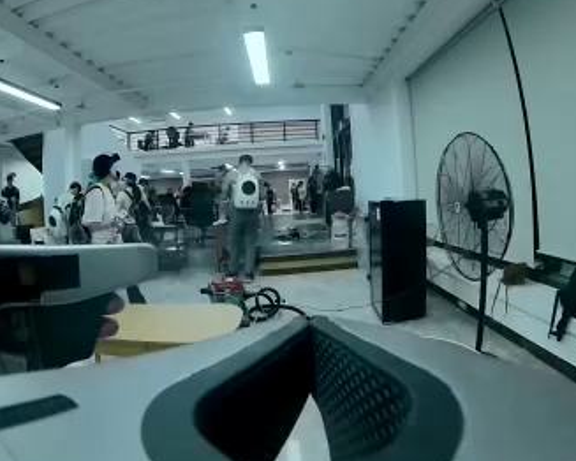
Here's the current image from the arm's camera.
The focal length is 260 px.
distant one of the point at [295, 57], the point at [349, 259] - the point at [349, 259]
estimated depth of the point at [157, 88] - 3.76 m
depth to the point at [398, 146] - 3.21 m
closer one (the point at [221, 329], the point at [212, 153]) - the point at [221, 329]
viewer distance to the point at [166, 287] - 3.58 m
